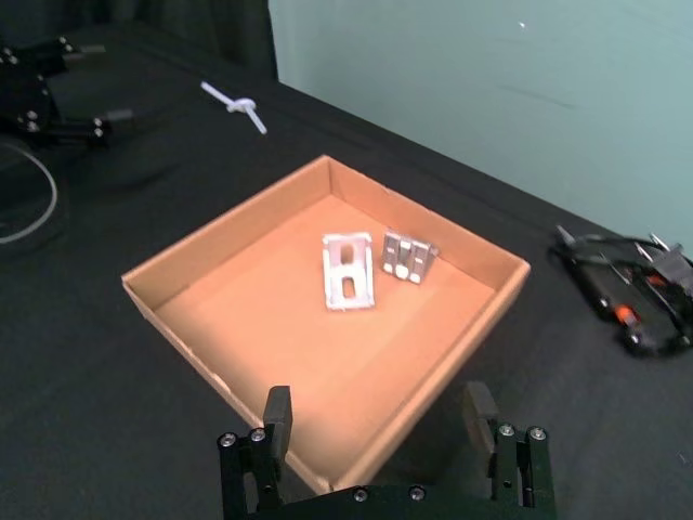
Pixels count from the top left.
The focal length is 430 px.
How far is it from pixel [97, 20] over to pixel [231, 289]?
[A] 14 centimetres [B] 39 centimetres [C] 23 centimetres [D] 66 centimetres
D

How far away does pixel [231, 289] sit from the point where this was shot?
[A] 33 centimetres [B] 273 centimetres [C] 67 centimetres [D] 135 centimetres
A

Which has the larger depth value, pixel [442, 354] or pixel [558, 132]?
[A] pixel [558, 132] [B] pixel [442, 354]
A

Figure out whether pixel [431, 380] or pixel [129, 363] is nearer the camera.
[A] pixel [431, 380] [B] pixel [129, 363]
A

